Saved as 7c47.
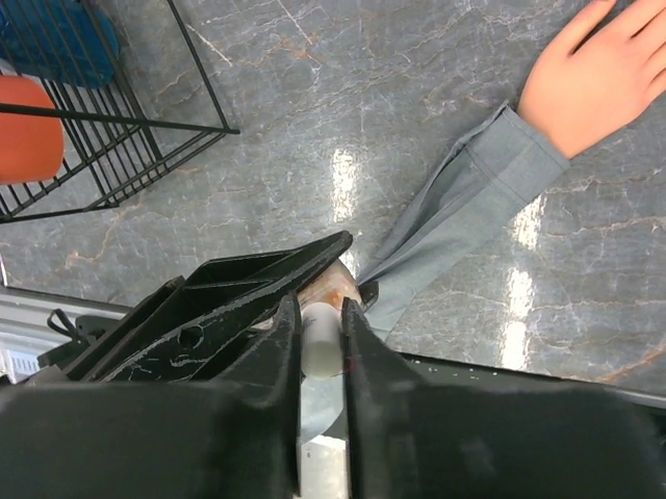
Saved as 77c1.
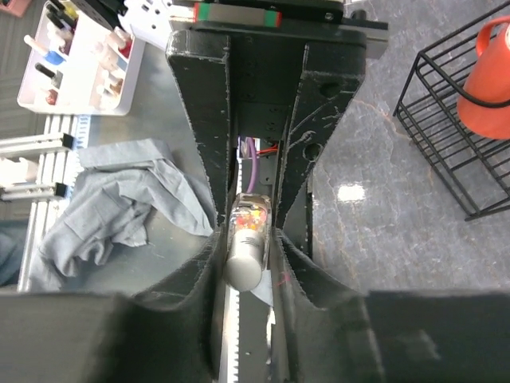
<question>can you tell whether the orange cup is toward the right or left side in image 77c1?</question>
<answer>right</answer>
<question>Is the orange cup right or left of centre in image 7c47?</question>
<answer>left</answer>
